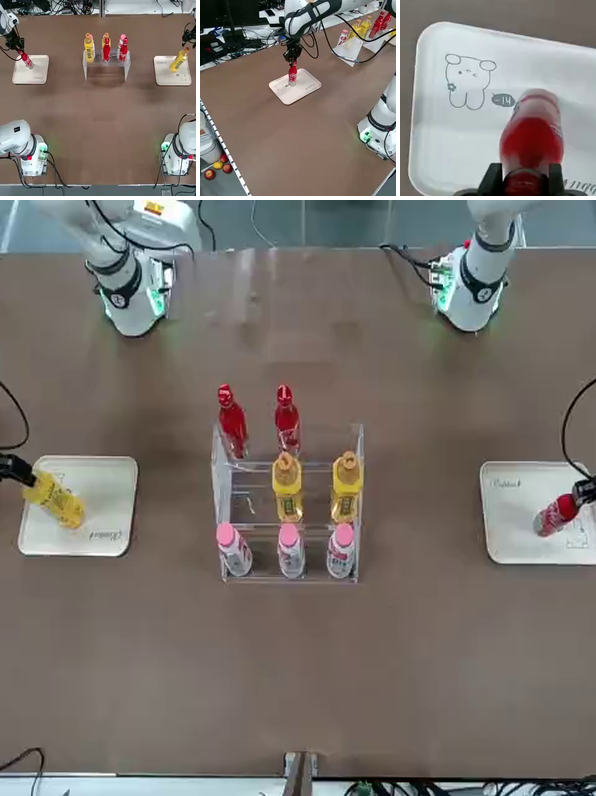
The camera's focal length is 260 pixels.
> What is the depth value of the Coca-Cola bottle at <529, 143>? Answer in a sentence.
The camera's distance to the Coca-Cola bottle at <529, 143> comes out to 17.7 centimetres.
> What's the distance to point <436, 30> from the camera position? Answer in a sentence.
Point <436, 30> lies at roughly 31.0 centimetres from the camera.
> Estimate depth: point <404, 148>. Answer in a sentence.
Along the camera's viewing axis, point <404, 148> is 35.4 centimetres out.
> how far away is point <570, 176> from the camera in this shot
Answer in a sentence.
The estimated depth of point <570, 176> from the camera is 31.9 centimetres.
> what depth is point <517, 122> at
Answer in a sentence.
Point <517, 122> has a depth from the camera of 20.3 centimetres.
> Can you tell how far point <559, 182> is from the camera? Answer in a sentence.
The scene depth at point <559, 182> is 12.4 centimetres.
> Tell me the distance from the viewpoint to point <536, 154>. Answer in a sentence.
Point <536, 154> lies at roughly 16.7 centimetres from the camera.
